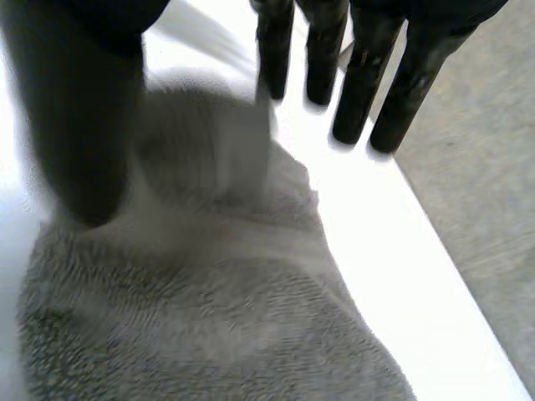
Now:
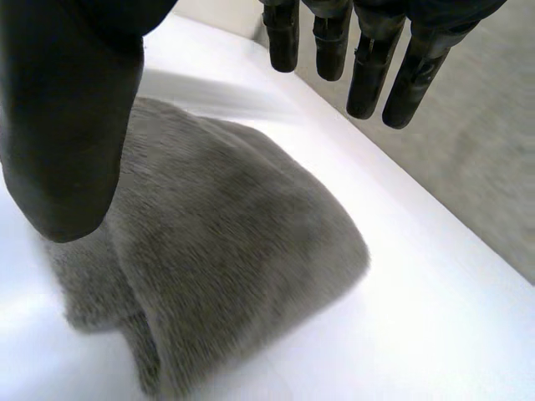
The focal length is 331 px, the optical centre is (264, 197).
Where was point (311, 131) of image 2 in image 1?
[367, 183]
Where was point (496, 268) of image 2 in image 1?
out of view
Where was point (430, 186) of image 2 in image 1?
[476, 290]
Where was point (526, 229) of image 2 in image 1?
out of view
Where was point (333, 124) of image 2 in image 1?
[392, 181]
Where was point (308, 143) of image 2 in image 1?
[360, 197]
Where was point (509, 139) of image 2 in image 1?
out of view
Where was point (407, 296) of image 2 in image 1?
out of view
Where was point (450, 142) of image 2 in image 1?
[518, 251]
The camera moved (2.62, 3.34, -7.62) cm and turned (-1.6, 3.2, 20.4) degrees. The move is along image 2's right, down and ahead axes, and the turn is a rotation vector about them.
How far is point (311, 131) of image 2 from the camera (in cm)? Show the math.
In image 1: (367, 183)
Lens distortion: small
Corrected for the turn = (367, 183) rotated by (1.6, -3.2, -20.4) degrees = (335, 143)
Parallax in x = 335 - 311 = 24 px
Pixels from centre = 335 - 264 = 71 px
Depth = (focal length * move right - pixels from centre * move ahead) / parallax = (331 * 2.62 - 71 * (-7.62)) / 24 = (867.22 - (-541.02)) / 24 = 1408.24 / 24 = 58.7 cm
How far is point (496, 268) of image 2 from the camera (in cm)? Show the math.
In image 1: out of view, so can't triangulate
Estimated depth: about 53.2 cm
